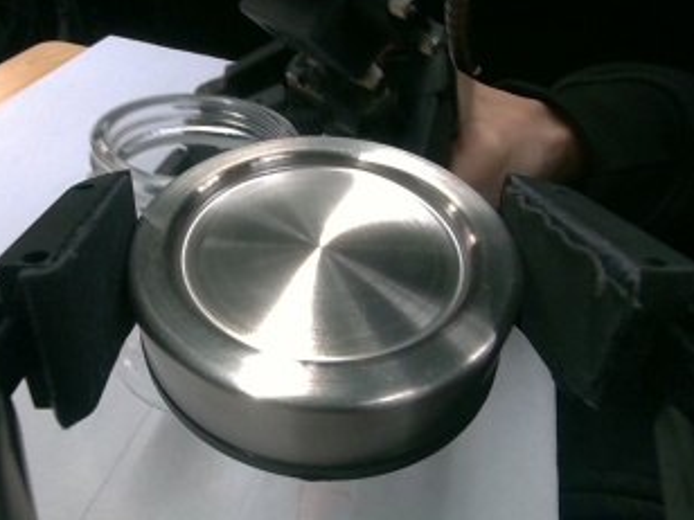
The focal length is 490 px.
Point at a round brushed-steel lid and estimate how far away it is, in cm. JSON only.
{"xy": [323, 260], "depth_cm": 9.6}
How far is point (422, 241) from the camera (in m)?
0.098
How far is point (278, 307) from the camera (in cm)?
8.8
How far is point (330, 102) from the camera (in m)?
0.166
